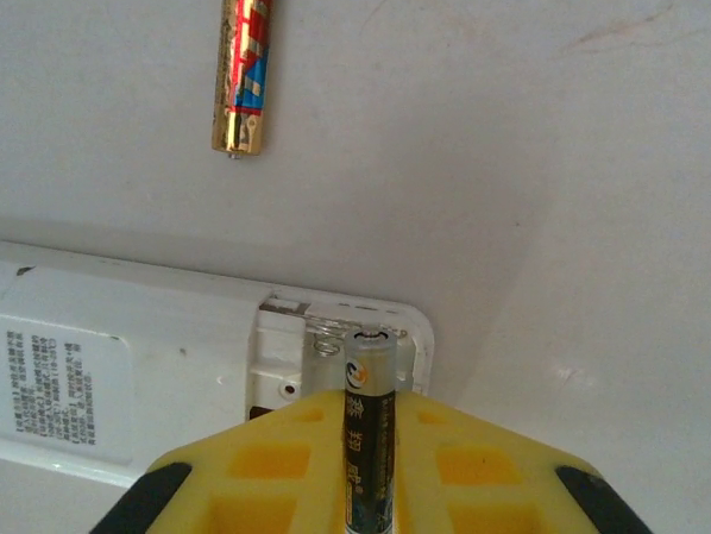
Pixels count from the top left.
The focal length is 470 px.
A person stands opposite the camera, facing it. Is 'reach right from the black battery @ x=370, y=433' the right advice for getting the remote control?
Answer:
yes
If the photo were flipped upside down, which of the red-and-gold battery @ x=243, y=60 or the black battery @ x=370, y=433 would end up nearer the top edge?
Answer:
the black battery
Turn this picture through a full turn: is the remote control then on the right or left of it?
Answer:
left
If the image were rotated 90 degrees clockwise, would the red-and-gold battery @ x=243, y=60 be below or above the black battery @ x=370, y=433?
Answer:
above
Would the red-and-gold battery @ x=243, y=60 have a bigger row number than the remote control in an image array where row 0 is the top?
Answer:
no
